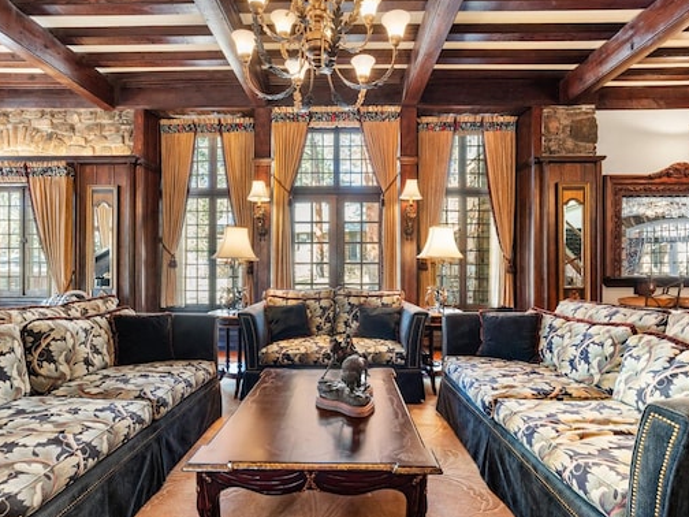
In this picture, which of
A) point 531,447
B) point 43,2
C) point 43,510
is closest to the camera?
point 43,510

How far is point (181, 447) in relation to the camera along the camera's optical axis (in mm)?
2537

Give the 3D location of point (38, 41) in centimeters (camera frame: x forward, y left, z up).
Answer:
(364, 251, 177)

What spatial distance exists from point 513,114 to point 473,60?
48.8 inches

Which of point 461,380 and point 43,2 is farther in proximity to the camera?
point 43,2

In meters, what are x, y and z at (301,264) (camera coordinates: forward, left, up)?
(5.50, 0.54, -0.08)

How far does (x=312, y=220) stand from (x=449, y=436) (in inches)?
129

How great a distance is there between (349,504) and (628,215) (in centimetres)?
490

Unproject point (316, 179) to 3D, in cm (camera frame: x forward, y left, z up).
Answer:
(556, 35, 98)

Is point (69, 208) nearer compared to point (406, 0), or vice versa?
point (406, 0)

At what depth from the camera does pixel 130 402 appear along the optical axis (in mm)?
2111

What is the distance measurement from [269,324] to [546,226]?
126 inches

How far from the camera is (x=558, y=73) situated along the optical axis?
4.83 meters

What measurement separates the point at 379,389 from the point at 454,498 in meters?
0.63

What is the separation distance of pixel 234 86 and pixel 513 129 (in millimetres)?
3314

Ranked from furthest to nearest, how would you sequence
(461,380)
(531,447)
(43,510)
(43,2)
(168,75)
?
(168,75)
(43,2)
(461,380)
(531,447)
(43,510)

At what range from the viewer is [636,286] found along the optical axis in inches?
206

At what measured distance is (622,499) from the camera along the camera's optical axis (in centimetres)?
129

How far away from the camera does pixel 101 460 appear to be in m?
1.73

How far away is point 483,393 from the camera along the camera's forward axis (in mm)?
2402

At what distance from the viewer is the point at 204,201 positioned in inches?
223

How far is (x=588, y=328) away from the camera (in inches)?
102

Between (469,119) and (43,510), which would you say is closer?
(43,510)
